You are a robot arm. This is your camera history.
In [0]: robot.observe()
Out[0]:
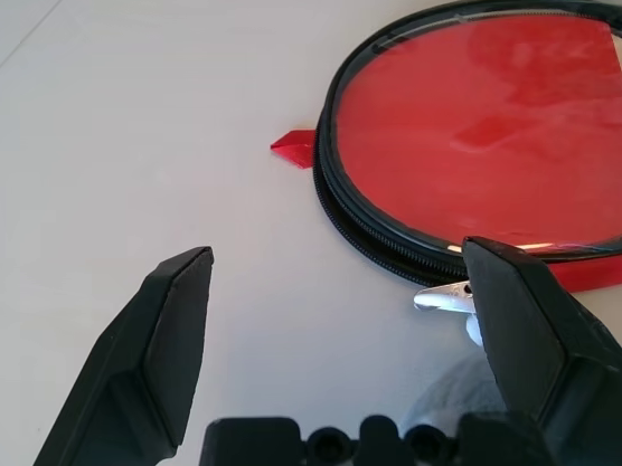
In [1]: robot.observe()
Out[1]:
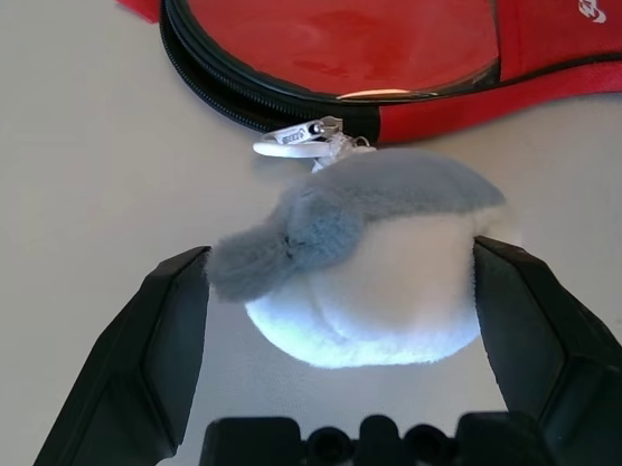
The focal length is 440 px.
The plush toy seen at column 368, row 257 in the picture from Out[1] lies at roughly 11 centimetres from the camera.
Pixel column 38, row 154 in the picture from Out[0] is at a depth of 30 centimetres.
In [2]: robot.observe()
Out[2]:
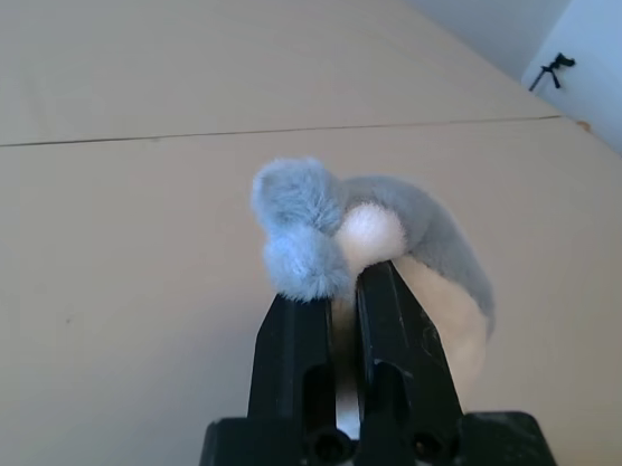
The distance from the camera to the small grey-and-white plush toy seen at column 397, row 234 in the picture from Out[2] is 11 centimetres.
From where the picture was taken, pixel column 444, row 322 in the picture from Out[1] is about 11 centimetres away.
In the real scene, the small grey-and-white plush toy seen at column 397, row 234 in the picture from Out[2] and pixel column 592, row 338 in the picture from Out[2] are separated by 29 centimetres, point to point.
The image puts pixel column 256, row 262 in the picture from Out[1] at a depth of 11 centimetres.
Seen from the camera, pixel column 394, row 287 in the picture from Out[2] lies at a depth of 10 centimetres.
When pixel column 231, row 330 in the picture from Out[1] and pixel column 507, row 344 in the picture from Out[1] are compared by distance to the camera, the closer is pixel column 507, row 344 in the picture from Out[1].
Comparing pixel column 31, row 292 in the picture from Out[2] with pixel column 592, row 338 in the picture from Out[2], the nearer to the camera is pixel column 31, row 292 in the picture from Out[2].
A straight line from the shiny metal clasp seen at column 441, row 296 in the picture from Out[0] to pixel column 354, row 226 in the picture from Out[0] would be 6 centimetres long.
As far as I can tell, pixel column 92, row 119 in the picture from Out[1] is 20 centimetres from the camera.
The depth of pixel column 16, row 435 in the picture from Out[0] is 20 centimetres.
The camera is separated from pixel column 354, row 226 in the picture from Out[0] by 22 centimetres.
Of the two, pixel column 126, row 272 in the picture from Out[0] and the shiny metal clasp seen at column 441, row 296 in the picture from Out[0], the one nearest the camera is the shiny metal clasp seen at column 441, row 296 in the picture from Out[0].
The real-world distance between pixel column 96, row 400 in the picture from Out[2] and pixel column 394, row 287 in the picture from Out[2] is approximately 14 centimetres.
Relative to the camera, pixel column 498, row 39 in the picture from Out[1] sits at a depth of 20 centimetres.
